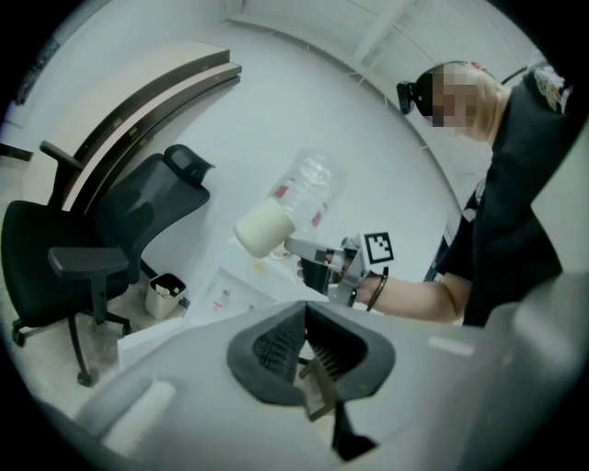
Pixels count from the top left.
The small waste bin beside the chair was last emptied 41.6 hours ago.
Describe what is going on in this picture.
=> A person in a dark short-sleeved top, with a device strapped to their head, is holding a gripper tool with a square black-and-white marker on it. The view is a round fisheye image of a pale room, with a dark gripper at the bottom. Office furniture stands on the left, and a clear plastic container and a pale cylindrical object are near the middle.
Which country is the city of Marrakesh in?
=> Marrakesh is in Morocco.
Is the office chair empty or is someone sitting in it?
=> The office chair is empty.
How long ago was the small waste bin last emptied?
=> It was last emptied 41.6 hours ago.
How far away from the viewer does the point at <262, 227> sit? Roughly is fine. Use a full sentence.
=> Along the camera's viewing axis, the point at <262, 227> is 9 inches out.
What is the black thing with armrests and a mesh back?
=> An office chair
